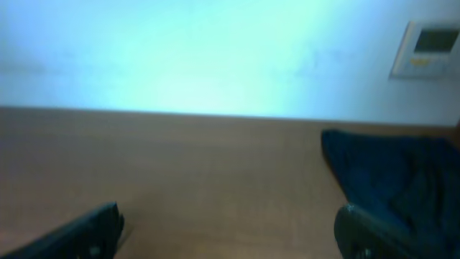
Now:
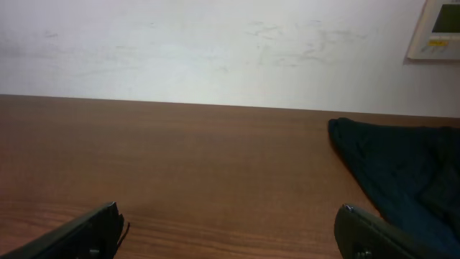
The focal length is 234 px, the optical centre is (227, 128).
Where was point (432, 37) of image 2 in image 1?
[413, 57]
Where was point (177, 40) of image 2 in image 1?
[185, 58]
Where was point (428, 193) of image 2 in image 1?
[399, 199]
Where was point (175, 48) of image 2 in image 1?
[182, 65]
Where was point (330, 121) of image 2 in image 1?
[322, 131]
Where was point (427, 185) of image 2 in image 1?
[399, 192]
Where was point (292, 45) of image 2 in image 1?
[288, 63]
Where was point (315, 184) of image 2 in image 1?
[307, 192]
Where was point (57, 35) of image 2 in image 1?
[74, 54]
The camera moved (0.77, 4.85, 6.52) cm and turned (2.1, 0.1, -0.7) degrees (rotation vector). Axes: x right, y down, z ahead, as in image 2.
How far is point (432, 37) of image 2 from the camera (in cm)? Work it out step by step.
Match in image 1: (413, 57)
Lens distortion: small
Without the rotation = (413, 57) rotated by (-2.1, -0.1, 0.7) degrees = (411, 69)
Shift in y = 69 − 37 = 32 px
Pixels from centre = 69 − 128 = -59 px
Depth = (focal length × move down − pixels from centre × move ahead) / shift = (234 × 4.85 − (-59) × 6.52) / 32 = (1134.9 − (-384.68)) / 32 = 1519.58 / 32 = 47.5 cm
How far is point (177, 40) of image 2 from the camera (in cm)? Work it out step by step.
Match in image 1: (185, 58)
Lens distortion: small
Without the rotation = (185, 58) rotated by (-2.1, -0.1, 0.7) degrees = (186, 67)
Shift in y = 67 − 40 = 27 px
Pixels from centre = 67 − 128 = -61 px
Depth = (focal length × move down − pixels from centre × move ahead) / shift = (234 × 4.85 − (-61) × 6.52) / 27 = (1134.9 − (-397.72)) / 27 = 1532.62 / 27 = 56.8 cm
